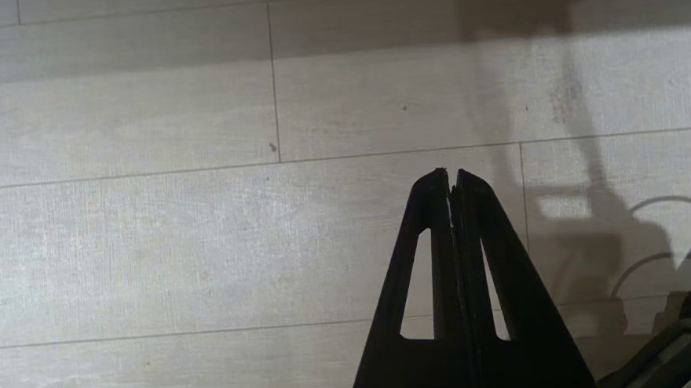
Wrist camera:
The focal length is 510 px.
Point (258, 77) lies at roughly 62.9 cm from the camera.
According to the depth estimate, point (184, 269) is 63.9 cm from the camera.
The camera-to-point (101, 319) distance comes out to 65.5 cm.
